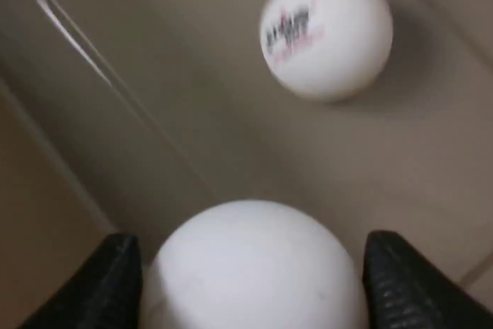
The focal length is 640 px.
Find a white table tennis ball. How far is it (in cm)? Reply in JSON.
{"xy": [254, 296], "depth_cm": 9.4}
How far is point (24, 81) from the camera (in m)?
0.238
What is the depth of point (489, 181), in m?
0.220
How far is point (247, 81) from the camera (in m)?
0.231
